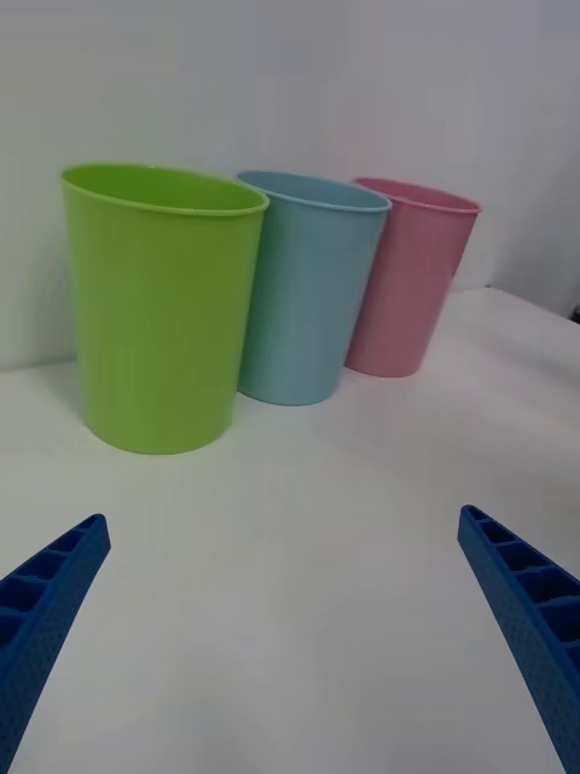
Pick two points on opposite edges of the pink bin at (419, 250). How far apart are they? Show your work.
Physical size ≈ 26.3 cm
Edge pixels: (408, 374), (418, 185)
Apparent size = √((418 - 408)² + (374 - 185)²) = 189 px
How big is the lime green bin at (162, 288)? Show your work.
Physical size ≈ 25.4 cm
Edge pixels: (132, 450), (167, 170)
Apparent size = √((167 - 132)² + (450 - 170)²) = 282 px
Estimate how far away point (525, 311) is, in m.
0.999
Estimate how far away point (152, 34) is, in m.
0.409
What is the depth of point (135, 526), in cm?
35.3
